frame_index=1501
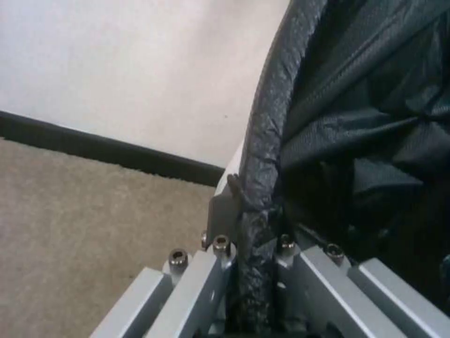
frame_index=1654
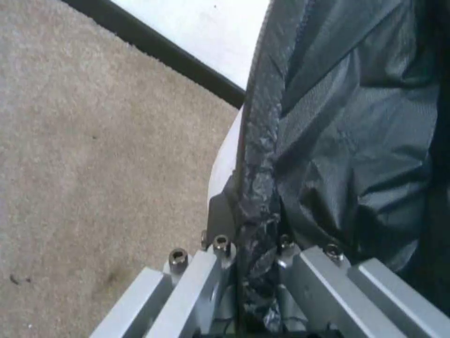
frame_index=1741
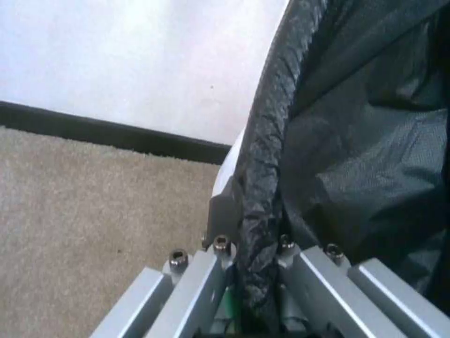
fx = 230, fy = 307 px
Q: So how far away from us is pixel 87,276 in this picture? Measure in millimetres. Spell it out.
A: three hundred ninety-five millimetres
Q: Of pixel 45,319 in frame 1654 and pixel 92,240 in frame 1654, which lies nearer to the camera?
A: pixel 45,319 in frame 1654
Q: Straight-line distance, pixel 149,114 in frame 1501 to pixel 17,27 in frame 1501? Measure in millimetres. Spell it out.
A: two hundred thirty millimetres
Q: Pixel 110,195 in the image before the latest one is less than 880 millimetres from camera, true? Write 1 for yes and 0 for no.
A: 1
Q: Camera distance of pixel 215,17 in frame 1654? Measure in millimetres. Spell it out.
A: four hundred ninety millimetres
